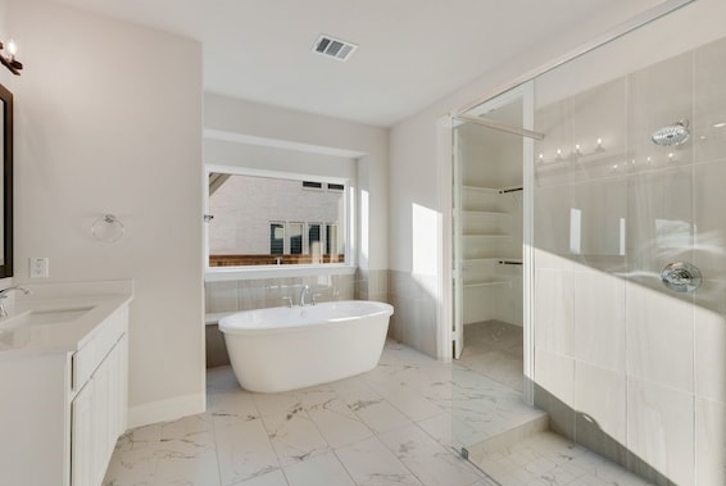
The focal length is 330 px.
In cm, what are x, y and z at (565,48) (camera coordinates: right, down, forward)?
(135, -130, 217)

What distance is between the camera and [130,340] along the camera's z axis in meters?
2.18

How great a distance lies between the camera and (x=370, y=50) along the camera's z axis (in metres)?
2.46

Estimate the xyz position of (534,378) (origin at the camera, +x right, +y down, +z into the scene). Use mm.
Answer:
(1204, 952, 2264)

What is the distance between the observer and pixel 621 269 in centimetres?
181

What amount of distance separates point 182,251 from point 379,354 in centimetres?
189

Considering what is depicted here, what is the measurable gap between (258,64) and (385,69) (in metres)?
1.03

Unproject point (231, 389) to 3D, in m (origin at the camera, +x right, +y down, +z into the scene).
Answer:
(-1.08, 1.21, 2.72)

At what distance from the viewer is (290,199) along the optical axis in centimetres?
391

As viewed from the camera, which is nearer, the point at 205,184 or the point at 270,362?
the point at 270,362

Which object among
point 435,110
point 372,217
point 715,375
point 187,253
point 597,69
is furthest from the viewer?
point 372,217

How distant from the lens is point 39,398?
3.59ft

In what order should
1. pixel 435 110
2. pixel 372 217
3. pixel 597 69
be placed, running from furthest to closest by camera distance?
pixel 372 217, pixel 435 110, pixel 597 69

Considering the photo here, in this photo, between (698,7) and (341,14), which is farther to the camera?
(341,14)

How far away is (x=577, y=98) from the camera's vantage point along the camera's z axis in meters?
2.01

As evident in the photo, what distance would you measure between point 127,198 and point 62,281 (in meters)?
0.62

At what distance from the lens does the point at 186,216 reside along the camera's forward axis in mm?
2319

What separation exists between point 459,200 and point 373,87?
4.39 ft

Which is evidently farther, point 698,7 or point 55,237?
point 55,237

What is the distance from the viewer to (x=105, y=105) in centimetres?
213

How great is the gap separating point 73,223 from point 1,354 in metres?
1.28

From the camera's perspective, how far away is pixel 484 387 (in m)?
2.59

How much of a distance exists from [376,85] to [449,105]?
29.3 inches
